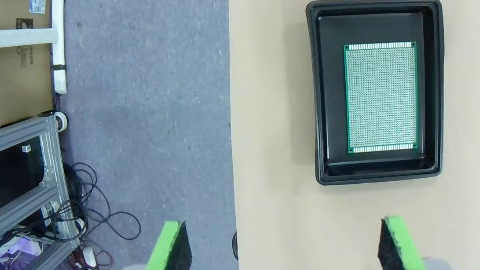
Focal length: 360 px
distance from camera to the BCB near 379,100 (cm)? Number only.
38.3

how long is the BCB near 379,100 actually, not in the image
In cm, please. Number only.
11.9

